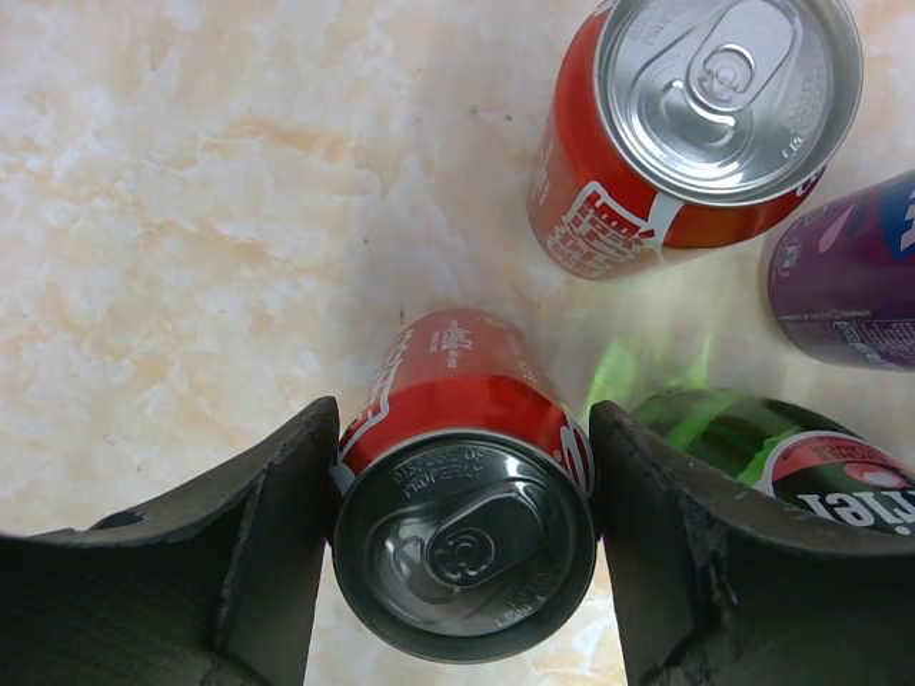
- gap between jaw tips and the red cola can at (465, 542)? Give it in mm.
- about 48 mm
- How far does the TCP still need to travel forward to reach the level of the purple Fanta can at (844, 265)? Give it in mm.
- about 49 mm
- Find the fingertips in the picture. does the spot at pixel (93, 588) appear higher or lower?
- lower
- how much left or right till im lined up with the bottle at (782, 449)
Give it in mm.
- right 73 mm
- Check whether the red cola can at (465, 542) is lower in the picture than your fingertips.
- yes
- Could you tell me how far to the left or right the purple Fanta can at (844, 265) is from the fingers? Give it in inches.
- right 4.6 in
